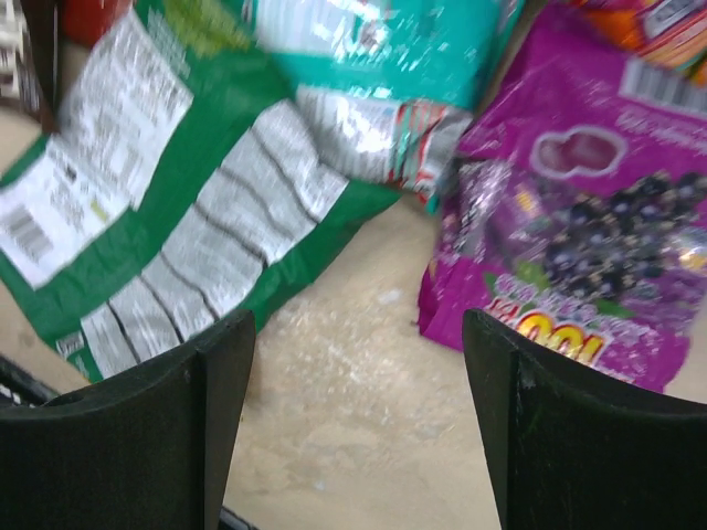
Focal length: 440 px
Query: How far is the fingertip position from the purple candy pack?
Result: 12.5 cm
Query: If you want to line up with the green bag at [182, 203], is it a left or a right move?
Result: left
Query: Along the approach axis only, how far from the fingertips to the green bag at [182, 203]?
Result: 10.7 cm
